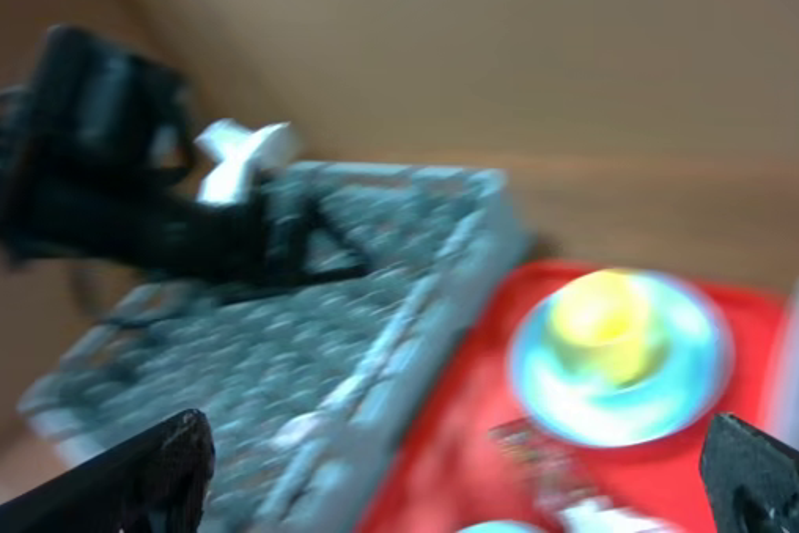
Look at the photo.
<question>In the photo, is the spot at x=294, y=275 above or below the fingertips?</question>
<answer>above</answer>
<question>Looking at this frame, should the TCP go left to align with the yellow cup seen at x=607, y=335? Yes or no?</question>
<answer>no</answer>
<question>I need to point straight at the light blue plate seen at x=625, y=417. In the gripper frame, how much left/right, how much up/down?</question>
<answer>right 14.2 centimeters, down 24.2 centimeters</answer>
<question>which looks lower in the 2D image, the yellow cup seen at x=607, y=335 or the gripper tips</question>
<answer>the gripper tips</answer>
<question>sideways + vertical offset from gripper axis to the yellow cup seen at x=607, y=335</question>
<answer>right 12.1 centimeters, down 16.7 centimeters</answer>
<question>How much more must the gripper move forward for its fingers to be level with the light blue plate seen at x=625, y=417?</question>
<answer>26.6 centimeters</answer>
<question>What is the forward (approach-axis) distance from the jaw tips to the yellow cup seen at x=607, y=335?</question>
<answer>27.9 centimeters</answer>
